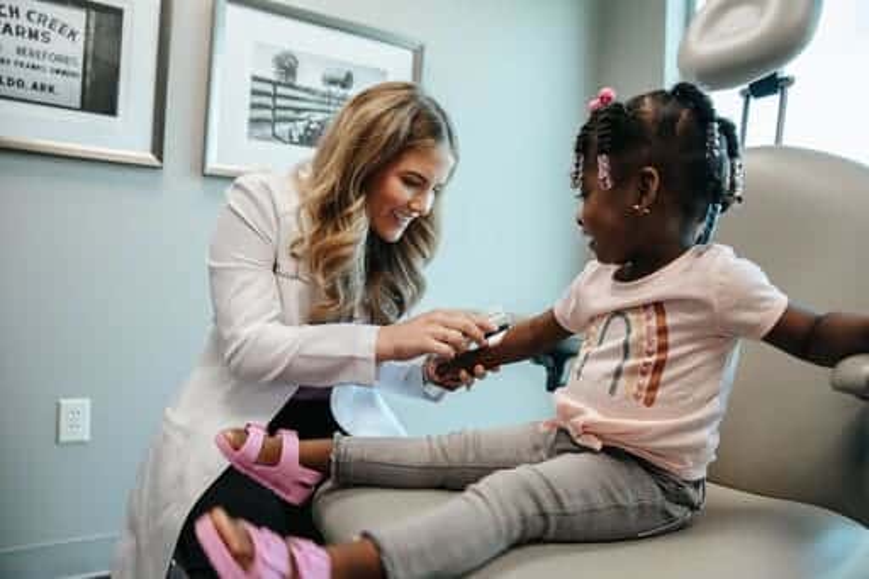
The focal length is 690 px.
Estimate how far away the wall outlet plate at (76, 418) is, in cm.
156.0
